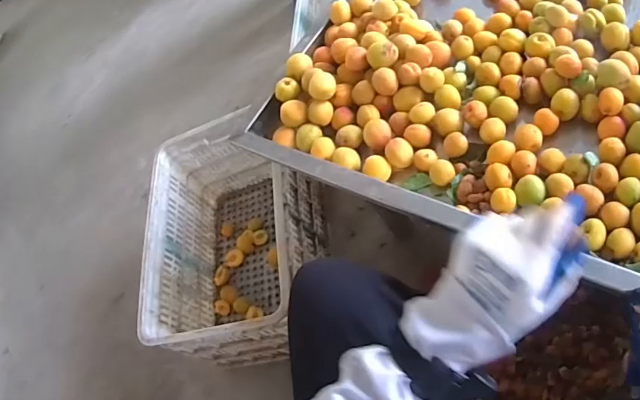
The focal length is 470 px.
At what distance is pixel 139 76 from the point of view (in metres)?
1.878

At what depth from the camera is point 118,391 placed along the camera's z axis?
1138 mm

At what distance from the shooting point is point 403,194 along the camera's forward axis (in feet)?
1.928

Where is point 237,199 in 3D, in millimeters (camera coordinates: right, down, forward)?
(-226, 0, 1265)

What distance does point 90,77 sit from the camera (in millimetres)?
2057

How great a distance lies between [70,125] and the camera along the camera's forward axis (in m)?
1.890

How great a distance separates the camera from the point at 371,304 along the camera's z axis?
1.584 ft

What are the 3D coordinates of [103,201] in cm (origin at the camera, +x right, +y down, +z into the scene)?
(-78.2, 1.3, 155.9)

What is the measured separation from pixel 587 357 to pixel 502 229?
0.520 metres

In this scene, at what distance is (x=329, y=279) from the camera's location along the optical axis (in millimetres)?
500

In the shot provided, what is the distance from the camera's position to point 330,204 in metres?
1.126

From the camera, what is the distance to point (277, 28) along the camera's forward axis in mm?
1704

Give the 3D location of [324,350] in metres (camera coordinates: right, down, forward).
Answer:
(0.004, 0.162, 0.482)
